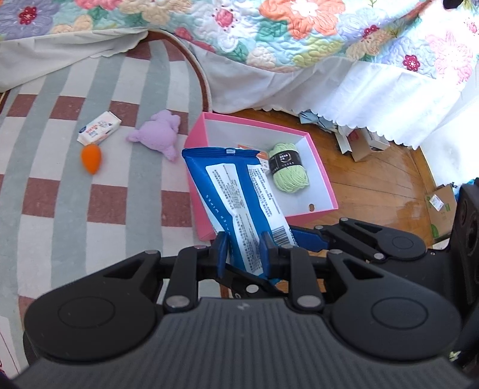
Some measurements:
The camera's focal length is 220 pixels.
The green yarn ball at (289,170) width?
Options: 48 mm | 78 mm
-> 78 mm
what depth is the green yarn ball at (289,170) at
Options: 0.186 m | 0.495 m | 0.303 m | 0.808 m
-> 0.495 m
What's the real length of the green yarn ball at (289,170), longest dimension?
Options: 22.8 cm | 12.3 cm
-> 12.3 cm
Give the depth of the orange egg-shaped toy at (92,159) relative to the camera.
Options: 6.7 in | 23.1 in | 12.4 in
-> 12.4 in
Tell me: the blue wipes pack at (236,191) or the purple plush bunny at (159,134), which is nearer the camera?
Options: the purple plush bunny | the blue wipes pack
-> the blue wipes pack
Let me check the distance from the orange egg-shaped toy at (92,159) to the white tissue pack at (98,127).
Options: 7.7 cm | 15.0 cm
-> 7.7 cm
